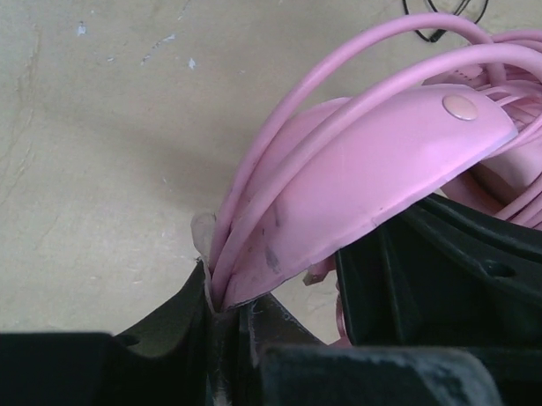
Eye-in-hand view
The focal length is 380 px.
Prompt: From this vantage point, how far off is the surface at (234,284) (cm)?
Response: 10.4cm.

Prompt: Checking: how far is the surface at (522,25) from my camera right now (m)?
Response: 0.392m.

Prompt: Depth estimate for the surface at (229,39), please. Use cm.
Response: 26.8cm.

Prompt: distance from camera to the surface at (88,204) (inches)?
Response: 10.1in.

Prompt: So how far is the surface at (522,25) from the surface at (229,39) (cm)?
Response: 31.6cm.

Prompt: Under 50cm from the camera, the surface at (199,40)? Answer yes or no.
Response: Yes.

